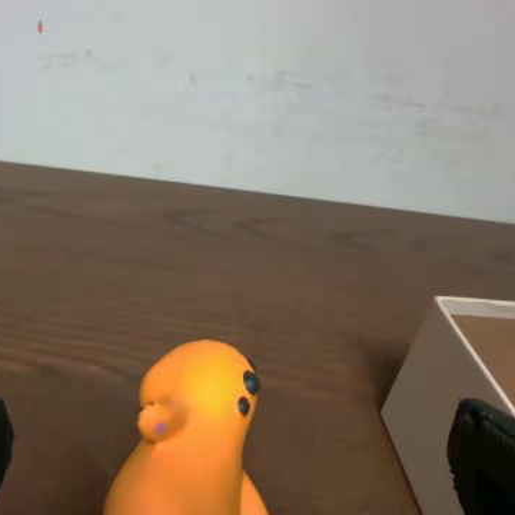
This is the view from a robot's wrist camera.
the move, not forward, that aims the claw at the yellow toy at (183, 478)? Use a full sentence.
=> The lateral and vertical move bringing the gripper in line with the yellow toy at (183, 478) is 1.6 centimetres to the left and 9.4 centimetres down.
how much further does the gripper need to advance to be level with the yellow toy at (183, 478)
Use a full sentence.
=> Along the tool axis, the yellow toy at (183, 478) sits beyond the tool tip by 6.1 centimetres.
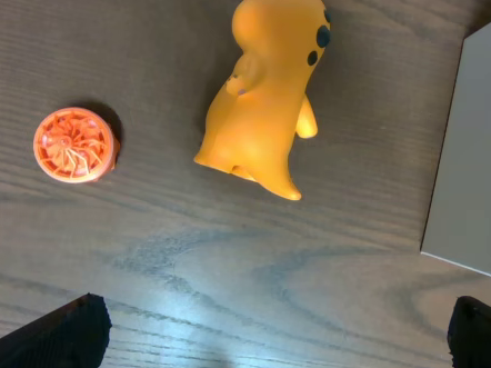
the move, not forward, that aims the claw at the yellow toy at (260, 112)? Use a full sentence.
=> The lateral and vertical move bringing the gripper in line with the yellow toy at (260, 112) is 0.8 centimetres to the left and 1.6 centimetres up.
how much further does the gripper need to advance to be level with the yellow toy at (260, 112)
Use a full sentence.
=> Along the tool axis, the yellow toy at (260, 112) sits beyond the tool tip by 14.5 centimetres.
